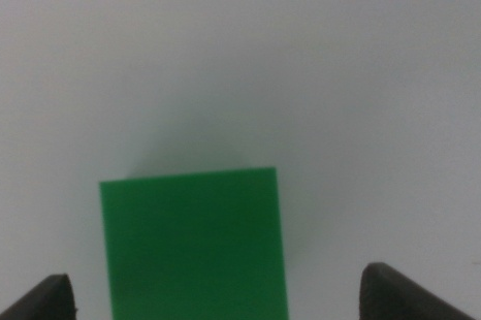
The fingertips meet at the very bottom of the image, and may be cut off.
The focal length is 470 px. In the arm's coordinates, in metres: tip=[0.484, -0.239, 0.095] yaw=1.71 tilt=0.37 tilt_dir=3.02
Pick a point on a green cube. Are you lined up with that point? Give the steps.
Green cube: pixel (192, 223)
Spot straight below the gripper: (209, 279)
Offset right in the picture ≈ -0.005 m
Offset up in the picture ≈ 0.019 m
Picture right, in the arm's axes = (cos(yaw), sin(yaw)) = (cos(1.71), sin(1.71)) = (-0.139, 0.990)
Picture up, in the arm's axes = (-sin(yaw), cos(yaw)) = (-0.990, -0.139)
Move = offset right × picture right + offset up × picture up = -0.005 × (-0.139, 0.990) + 0.019 × (-0.990, -0.139) = (-0.018, -0.008) m
Goal = tip + move = (0.484, -0.239) + (-0.018, -0.008) = (0.466, -0.247) m
Length of the move = √((-0.018)² + (-0.008)²) = 0.01970 m
Lined up (within 0.02 m)? 0.01970 < 0.02, so yes
